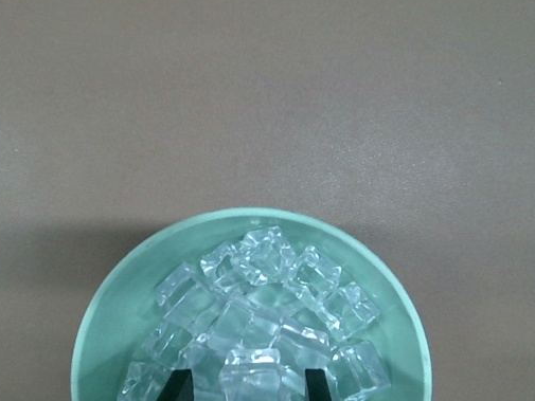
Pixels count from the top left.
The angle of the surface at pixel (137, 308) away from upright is 45 degrees.
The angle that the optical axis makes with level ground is 87 degrees.
